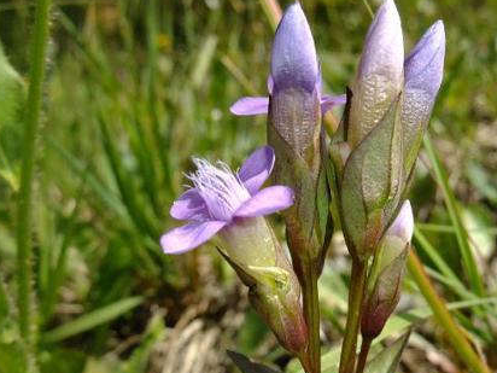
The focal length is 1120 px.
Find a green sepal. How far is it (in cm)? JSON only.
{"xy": [372, 184], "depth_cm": 13.3}
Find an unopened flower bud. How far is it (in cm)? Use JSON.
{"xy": [296, 86], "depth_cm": 13.7}
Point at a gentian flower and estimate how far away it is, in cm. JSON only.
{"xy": [385, 126], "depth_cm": 13.2}
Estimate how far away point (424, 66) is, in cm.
14.1
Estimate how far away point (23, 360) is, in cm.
17.4
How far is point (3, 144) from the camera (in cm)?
17.2
